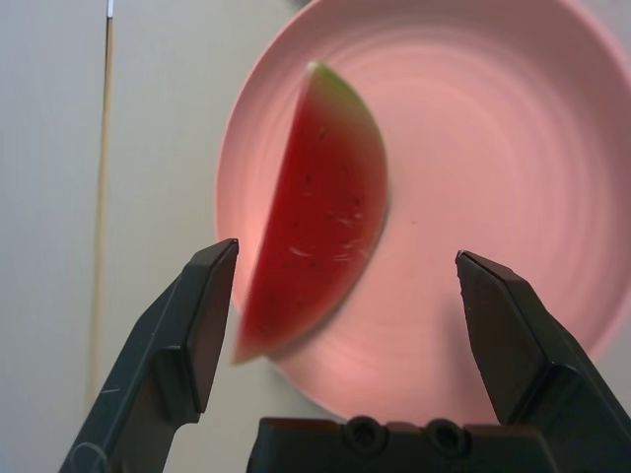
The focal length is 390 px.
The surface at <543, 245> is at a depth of 138 mm.
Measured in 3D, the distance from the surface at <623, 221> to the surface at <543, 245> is 24 mm.
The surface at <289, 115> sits 201 mm from the camera.
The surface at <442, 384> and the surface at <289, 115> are 147 mm apart.
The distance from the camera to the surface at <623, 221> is 121 mm.
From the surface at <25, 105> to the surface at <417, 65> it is 517 mm.
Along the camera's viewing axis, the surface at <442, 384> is 162 mm out.
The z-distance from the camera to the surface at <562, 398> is 78 mm.
